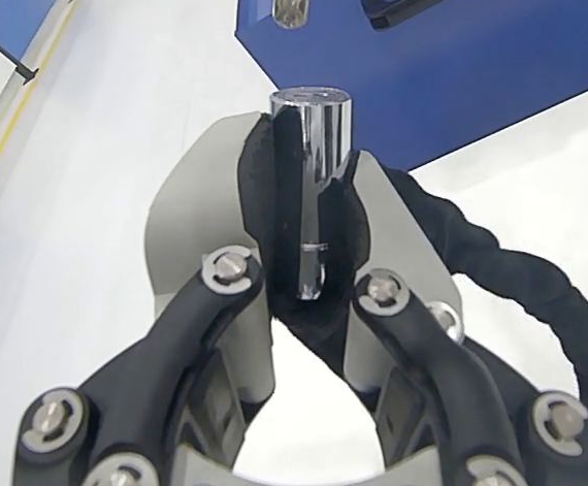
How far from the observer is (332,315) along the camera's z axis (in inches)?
4.77

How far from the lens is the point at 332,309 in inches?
4.78

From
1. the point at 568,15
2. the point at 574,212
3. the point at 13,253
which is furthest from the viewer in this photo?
the point at 13,253

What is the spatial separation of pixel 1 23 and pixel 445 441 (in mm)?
4890

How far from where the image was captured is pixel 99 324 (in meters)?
1.791

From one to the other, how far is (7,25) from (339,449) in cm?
469.3

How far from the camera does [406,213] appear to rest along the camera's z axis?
0.356 ft

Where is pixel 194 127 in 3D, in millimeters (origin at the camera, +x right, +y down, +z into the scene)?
(-435, -501, 2129)

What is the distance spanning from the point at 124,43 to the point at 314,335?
3536 millimetres

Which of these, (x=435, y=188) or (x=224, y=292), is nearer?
(x=224, y=292)

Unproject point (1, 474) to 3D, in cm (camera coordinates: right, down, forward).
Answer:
(-93.3, 73.5, 168.6)

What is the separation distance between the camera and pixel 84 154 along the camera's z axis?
2610 mm

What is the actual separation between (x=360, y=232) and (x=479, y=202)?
1.418ft

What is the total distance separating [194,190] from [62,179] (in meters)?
2.782

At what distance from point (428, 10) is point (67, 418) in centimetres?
50.9

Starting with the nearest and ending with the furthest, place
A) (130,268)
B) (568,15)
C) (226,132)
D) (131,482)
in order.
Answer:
(131,482)
(226,132)
(568,15)
(130,268)

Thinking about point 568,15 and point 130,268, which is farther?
point 130,268

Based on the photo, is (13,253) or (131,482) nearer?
(131,482)

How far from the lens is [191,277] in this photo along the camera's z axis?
0.098 meters

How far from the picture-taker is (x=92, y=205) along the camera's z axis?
2.261 meters

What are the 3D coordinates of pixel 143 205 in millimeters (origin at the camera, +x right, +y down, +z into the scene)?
(-607, -151, 2024)

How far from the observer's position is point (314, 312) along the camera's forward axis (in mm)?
122

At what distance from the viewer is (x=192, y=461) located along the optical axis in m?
0.071
